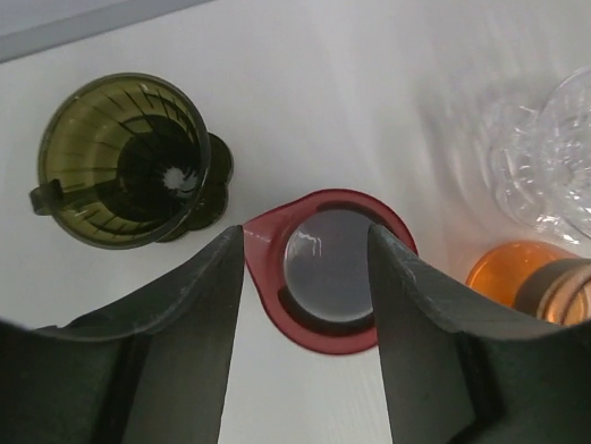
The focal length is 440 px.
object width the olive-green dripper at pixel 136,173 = 12 centimeters
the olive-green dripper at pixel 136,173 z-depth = 32 centimeters
